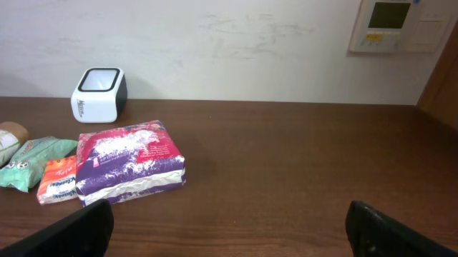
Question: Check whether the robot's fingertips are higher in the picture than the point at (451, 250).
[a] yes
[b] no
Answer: [a] yes

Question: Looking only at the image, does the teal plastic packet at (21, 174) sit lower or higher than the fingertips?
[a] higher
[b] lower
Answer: [a] higher

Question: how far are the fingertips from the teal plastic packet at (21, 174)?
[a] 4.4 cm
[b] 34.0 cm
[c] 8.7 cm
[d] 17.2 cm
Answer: [b] 34.0 cm

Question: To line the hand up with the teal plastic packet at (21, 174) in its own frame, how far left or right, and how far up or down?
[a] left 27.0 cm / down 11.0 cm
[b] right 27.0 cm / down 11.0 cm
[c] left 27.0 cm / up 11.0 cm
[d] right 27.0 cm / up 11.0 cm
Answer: [a] left 27.0 cm / down 11.0 cm

